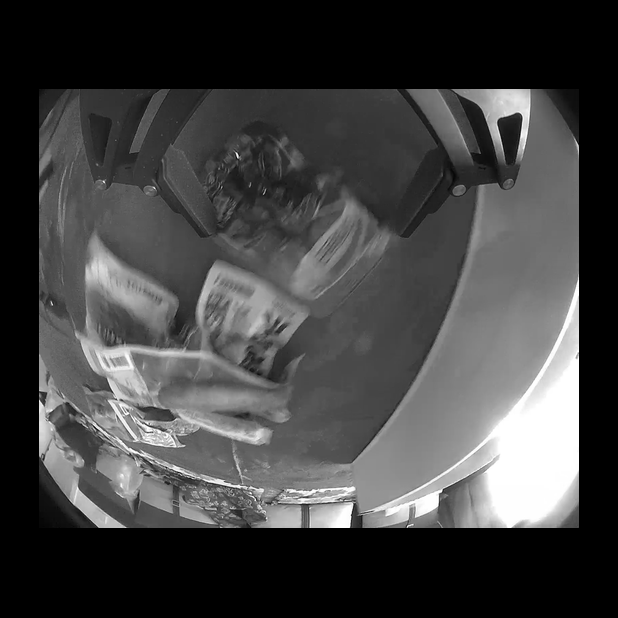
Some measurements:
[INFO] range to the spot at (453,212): 11.5 cm
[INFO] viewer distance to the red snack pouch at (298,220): 10.2 cm
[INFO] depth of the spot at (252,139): 8.8 cm
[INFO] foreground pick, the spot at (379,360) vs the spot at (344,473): the spot at (379,360)
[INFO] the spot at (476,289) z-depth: 11.2 cm
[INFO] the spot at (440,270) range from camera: 13.2 cm
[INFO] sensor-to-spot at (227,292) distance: 12.6 cm
